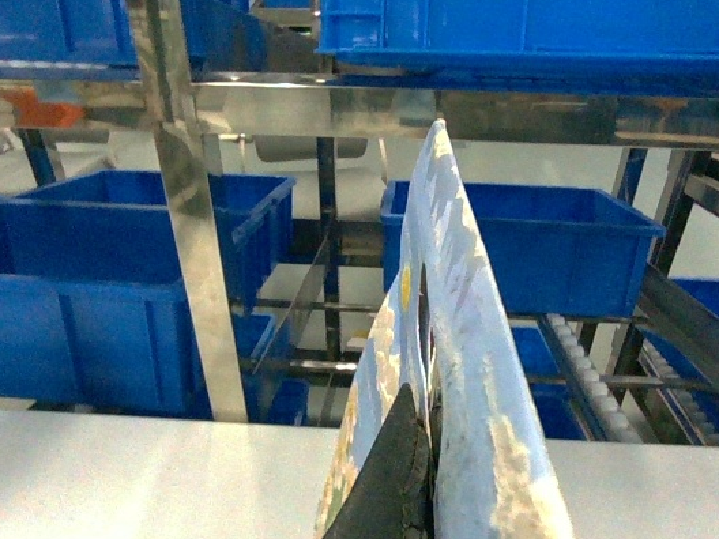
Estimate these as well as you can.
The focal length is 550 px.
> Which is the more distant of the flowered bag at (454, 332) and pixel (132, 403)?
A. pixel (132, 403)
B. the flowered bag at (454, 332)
A.
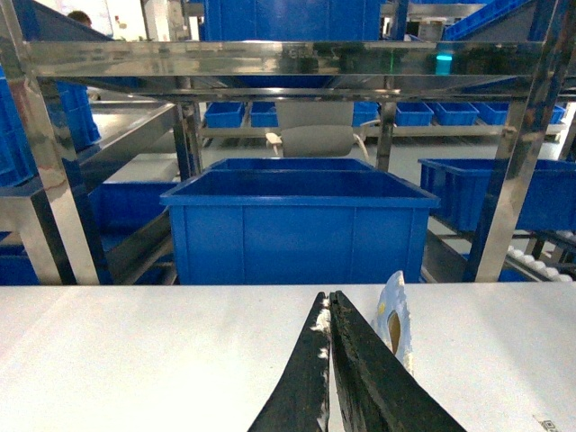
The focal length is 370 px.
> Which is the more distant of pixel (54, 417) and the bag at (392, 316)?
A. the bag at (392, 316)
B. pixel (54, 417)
B.
